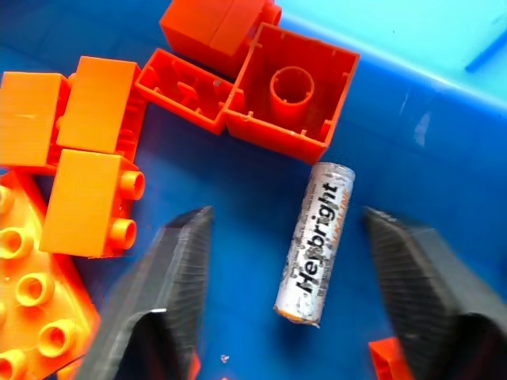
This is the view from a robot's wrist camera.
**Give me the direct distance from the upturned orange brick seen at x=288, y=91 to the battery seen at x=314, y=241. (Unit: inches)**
roughly 2.0 inches

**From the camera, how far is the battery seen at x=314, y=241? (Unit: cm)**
It's roughly 9.7 centimeters from the lens.

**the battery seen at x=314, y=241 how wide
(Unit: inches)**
I'd say 0.6 inches.

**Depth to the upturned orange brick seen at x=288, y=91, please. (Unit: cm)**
About 10.8 centimeters from the camera.

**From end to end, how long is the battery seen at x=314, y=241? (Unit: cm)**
Around 5.1 centimeters, longest side.

